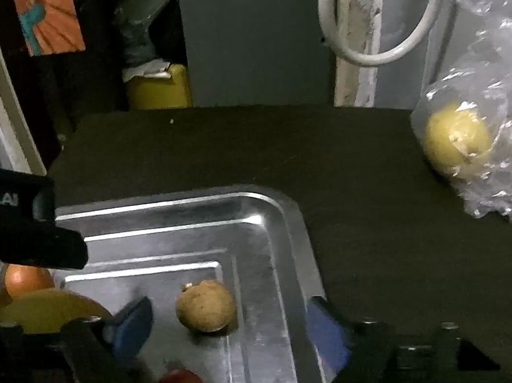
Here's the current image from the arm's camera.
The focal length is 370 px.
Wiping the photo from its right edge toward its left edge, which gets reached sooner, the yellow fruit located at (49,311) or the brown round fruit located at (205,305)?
the brown round fruit
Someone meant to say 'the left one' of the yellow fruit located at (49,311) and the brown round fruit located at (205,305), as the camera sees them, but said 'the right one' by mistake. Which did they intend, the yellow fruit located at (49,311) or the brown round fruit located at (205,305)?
the yellow fruit
